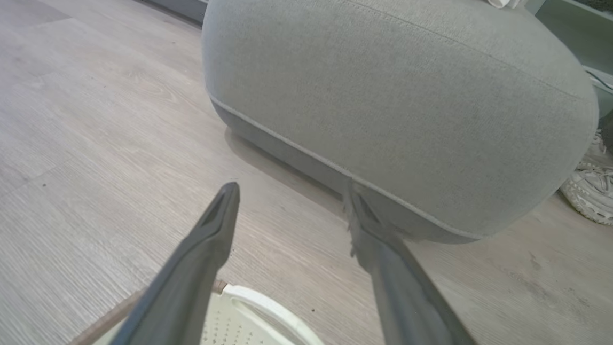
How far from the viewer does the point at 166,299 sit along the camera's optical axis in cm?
6.4

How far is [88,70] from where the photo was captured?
645 mm

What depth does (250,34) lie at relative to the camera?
1.250ft

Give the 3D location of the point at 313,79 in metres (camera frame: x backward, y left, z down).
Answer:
(-0.373, -0.009, -0.136)

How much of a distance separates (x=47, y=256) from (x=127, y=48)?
671mm

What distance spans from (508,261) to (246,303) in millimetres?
582

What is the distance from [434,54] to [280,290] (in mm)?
387

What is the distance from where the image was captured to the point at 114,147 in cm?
50.3

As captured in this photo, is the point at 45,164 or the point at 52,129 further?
the point at 52,129

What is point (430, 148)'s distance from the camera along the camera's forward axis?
0.354 meters

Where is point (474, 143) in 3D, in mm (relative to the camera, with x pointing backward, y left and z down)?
(-327, -210, -36)

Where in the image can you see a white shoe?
(599, 193)

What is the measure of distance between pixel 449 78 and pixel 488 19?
0.095m

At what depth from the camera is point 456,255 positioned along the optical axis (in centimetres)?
53.7

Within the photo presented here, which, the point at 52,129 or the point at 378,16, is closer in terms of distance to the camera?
the point at 378,16

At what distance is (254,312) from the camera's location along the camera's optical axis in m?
0.248

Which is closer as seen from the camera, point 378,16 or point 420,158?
point 378,16

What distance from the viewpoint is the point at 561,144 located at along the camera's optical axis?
0.297 meters
